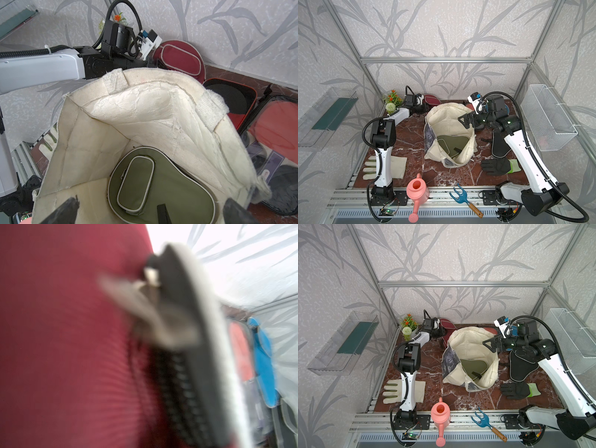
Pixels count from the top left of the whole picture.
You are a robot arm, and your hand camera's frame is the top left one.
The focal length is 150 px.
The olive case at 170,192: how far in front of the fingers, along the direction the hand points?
20.4 cm
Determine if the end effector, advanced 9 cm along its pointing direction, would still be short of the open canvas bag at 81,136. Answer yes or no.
yes
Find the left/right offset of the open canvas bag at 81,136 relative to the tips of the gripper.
left 13.7 cm
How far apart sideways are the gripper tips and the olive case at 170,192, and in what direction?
right 5.5 cm
